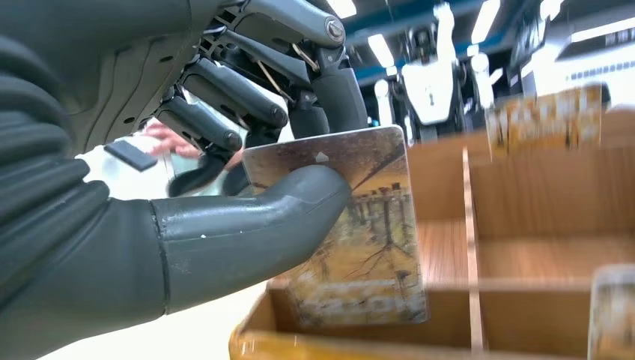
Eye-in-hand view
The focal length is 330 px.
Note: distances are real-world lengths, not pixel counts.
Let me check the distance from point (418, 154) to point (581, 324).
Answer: About 14 cm, straight-line.
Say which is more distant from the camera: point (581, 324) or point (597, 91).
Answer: My answer is point (597, 91).
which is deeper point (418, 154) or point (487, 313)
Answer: It would be point (418, 154).
